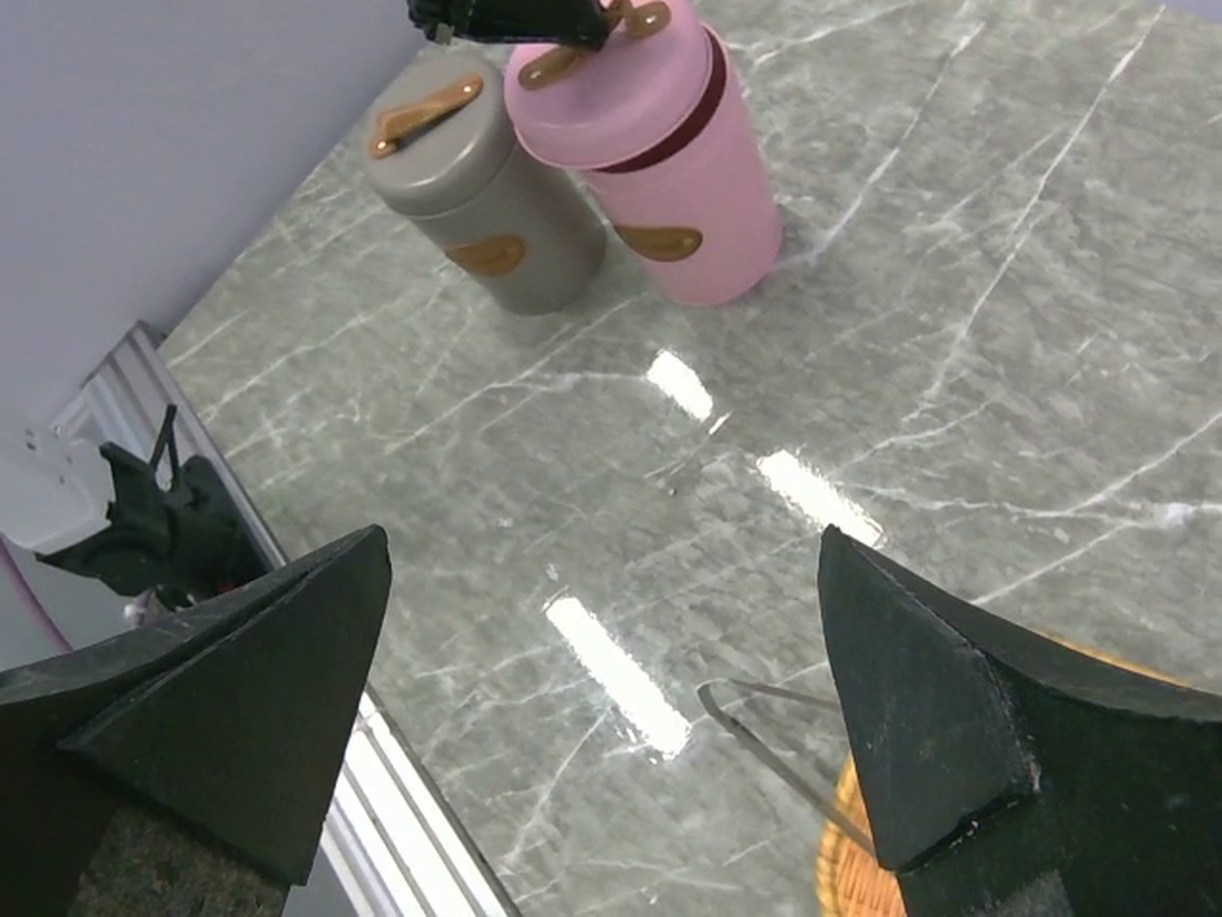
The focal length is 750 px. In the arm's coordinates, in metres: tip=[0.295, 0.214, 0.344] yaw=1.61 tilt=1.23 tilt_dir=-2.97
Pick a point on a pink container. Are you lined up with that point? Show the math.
Pink container: pixel (646, 119)
Spot straight below the gripper: (821, 657)
Gap right in the picture ≈ -0.039 m
Gap up in the picture ≈ 0.245 m
Picture right, in the arm's axes = (cos(yaw), sin(yaw)) = (cos(1.61), sin(1.61)) = (-0.039, 0.999)
Picture up, in the arm's axes = (-sin(yaw), cos(yaw)) = (-0.999, -0.039)
Move = gap right × picture right + gap up × picture up = -0.039 × (-0.039, 0.999) + 0.245 × (-0.999, -0.039) = (-0.243, -0.049) m
New position = tip + move = (0.295, 0.214) + (-0.243, -0.049) = (0.052, 0.165) m
Distance to move = √((-0.243)² + (-0.049)²) = 0.248 m
Lined up (within 0.02 m)? 0.248 ≥ 0.02, so no
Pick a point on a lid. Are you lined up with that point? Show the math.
Lid: pixel (443, 100)
Spot straight below the gripper: (821, 657)
Gap right in the picture ≈ -0.172 m
Gap up in the picture ≈ 0.315 m
Picture right, in the arm's axes = (cos(yaw), sin(yaw)) = (cos(1.61), sin(1.61)) = (-0.039, 0.999)
Picture up, in the arm's axes = (-sin(yaw), cos(yaw)) = (-0.999, -0.039)
Move = gap right × picture right + gap up × picture up = -0.172 × (-0.039, 0.999) + 0.315 × (-0.999, -0.039) = (-0.308, -0.184) m
New position = tip + move = (0.295, 0.214) + (-0.308, -0.184) = (-0.013, 0.030) m
Distance to move = √((-0.308)² + (-0.184)²) = 0.359 m
Lined up (within 0.02 m)? 0.359 ≥ 0.02, so no
